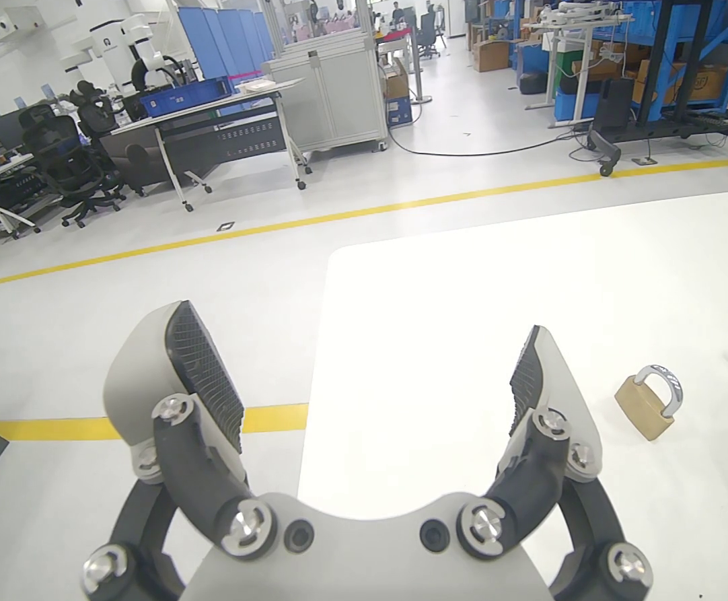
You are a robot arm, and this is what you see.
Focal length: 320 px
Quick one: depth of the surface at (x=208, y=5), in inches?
Relative to the camera, the surface at (x=208, y=5) sits at a depth of 194.8 inches.
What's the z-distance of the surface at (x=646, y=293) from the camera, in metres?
The surface at (x=646, y=293) sits 0.347 metres from the camera.
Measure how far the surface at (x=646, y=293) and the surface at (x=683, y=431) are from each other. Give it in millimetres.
The vector from the surface at (x=646, y=293) to the surface at (x=683, y=431) has a length of 169 millimetres.
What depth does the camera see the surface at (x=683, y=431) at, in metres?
The surface at (x=683, y=431) sits 0.239 metres from the camera.
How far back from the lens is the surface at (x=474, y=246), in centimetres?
Seen from the camera, the surface at (x=474, y=246) lies at a depth of 47.3 centimetres.
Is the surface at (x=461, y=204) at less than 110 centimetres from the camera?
No
